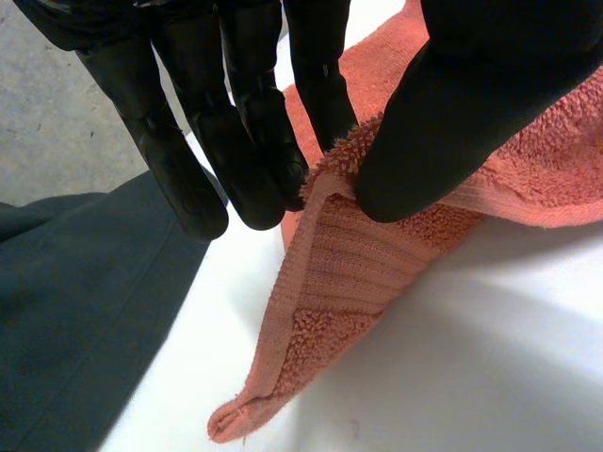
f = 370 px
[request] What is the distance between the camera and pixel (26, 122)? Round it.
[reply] About 51 cm from the camera.
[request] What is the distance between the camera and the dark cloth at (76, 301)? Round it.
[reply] About 22 cm from the camera.
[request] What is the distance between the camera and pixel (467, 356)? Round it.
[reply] About 15 cm from the camera.
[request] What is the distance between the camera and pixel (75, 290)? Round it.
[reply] About 22 cm from the camera.
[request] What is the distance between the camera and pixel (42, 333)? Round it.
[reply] About 21 cm from the camera.
